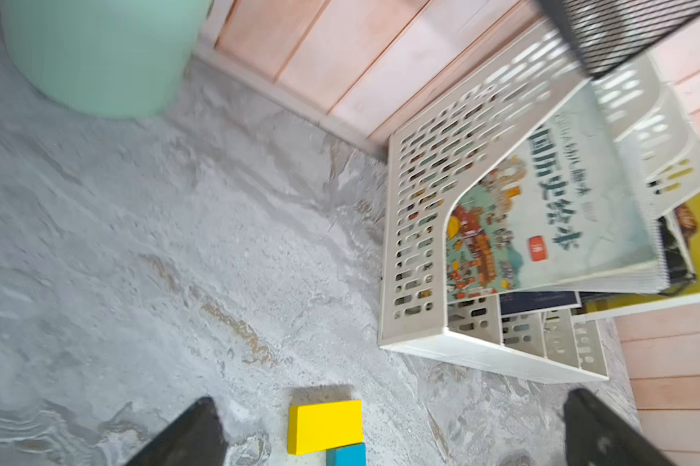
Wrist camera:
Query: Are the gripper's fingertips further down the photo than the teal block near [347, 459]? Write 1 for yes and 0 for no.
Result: 0
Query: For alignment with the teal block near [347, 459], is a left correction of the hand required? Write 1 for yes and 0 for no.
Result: 1
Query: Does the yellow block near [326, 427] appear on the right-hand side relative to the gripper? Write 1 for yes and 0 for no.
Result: 0
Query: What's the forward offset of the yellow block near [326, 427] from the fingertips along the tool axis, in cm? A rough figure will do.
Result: 11 centimetres
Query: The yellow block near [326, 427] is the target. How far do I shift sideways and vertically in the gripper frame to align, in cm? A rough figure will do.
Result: 5 centimetres left / 18 centimetres down
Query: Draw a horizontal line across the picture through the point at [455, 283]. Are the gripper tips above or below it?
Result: below
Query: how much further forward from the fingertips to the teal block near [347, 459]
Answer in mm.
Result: 102 millimetres
